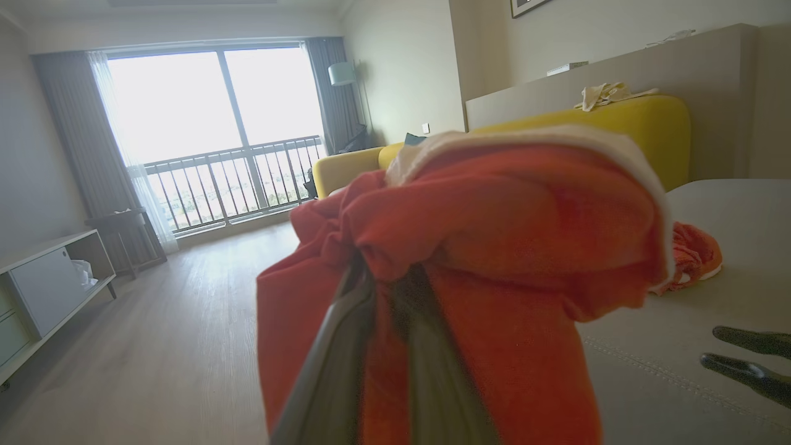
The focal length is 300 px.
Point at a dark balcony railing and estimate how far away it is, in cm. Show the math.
Position in the image: (234, 178)
Edges: (231, 149), (246, 219)
Apparent size = √((246 - 231)² + (219 - 149)²) = 72 px
Actual size ≈ 74.8 cm
Depth = focal length × actual size / apparent size = 300 × 74.8 / 72 = 311.7 cm
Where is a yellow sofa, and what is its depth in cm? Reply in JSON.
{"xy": [649, 123], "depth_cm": 104.4}
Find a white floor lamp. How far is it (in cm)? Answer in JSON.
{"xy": [342, 72], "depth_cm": 322.6}
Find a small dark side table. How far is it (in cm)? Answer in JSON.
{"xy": [120, 222], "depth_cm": 223.8}
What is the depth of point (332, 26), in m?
3.386
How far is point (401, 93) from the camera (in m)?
2.767
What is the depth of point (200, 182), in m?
2.988
